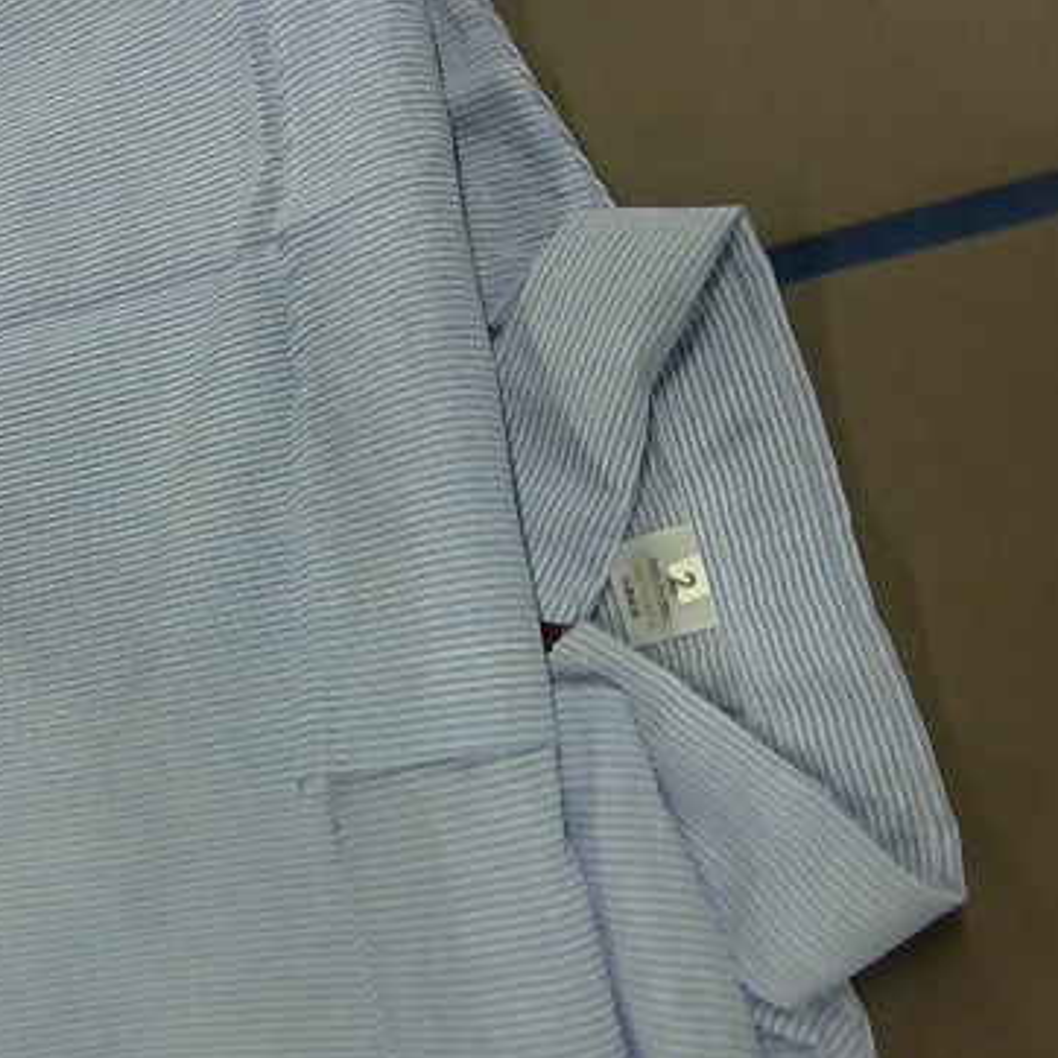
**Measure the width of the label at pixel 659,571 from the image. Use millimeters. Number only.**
22

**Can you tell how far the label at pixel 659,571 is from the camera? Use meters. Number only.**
0.323

